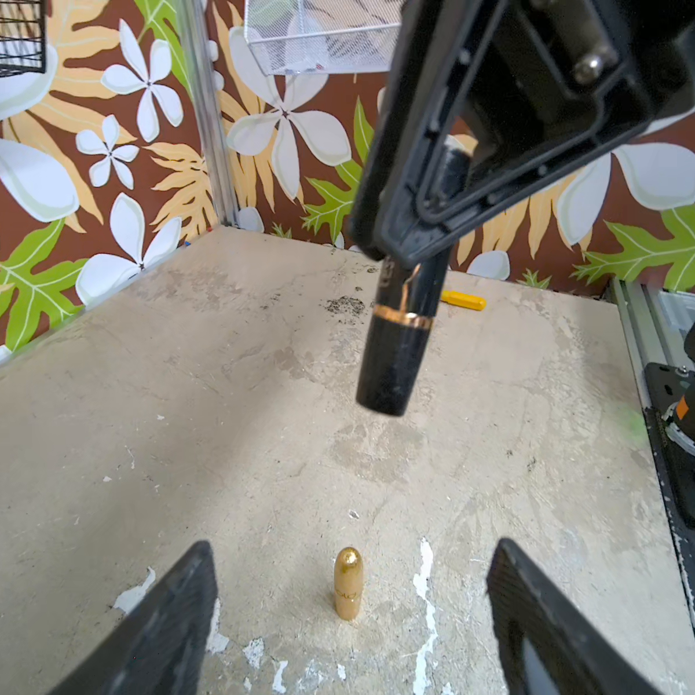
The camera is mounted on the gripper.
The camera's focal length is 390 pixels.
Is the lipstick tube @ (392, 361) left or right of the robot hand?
right

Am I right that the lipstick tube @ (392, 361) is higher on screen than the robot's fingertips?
yes

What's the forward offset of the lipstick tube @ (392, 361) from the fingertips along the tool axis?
4.3 centimetres

